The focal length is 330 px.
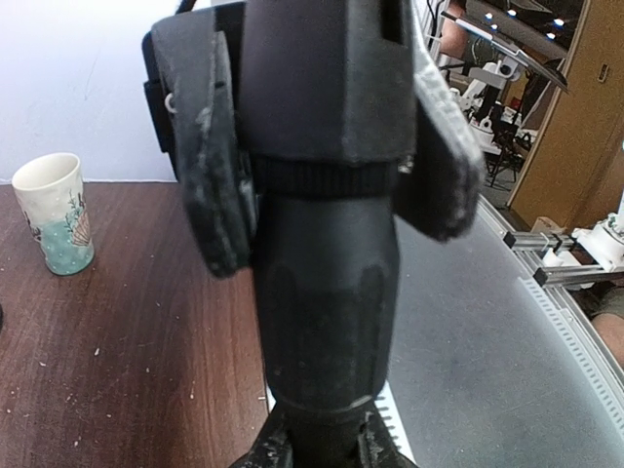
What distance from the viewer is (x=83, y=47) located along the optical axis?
420 millimetres

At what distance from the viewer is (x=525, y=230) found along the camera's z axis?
236.7 cm

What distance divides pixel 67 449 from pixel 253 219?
1.060 feet

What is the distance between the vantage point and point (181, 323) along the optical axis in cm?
34.0

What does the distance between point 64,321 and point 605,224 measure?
1059 mm

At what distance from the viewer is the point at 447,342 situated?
38.5 centimetres

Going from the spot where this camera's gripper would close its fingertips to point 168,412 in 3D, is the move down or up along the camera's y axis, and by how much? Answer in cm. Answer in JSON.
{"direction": "down", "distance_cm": 10.5}

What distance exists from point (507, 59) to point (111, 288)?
2.719ft

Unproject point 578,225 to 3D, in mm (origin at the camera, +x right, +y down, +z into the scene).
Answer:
(2003, -141, 2006)

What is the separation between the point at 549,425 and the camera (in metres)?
0.296

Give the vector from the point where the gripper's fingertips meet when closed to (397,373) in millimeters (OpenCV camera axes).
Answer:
(84, 91, 246)

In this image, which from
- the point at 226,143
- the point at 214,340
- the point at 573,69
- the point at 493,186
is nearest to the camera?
the point at 226,143

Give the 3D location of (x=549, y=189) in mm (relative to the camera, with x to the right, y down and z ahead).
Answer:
(1881, -446, 2227)

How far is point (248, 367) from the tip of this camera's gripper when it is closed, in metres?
0.247

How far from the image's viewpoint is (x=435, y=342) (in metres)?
0.381

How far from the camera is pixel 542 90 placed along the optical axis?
2415 millimetres

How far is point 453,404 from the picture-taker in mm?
315

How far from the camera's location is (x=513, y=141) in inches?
126.82

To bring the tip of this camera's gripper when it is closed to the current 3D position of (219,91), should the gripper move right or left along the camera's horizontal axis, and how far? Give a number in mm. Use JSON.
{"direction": "left", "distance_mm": 18}

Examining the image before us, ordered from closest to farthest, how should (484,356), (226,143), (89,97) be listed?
(226,143) → (484,356) → (89,97)

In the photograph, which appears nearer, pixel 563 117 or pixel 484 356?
pixel 484 356

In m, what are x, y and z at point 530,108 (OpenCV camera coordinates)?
(2.063, -1.326, 2.583)

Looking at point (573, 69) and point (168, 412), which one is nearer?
point (168, 412)

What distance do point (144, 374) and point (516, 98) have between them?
12.576 feet

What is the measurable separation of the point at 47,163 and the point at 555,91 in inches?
124.11

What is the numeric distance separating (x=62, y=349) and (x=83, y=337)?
0.029 m

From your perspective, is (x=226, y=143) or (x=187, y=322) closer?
(x=226, y=143)
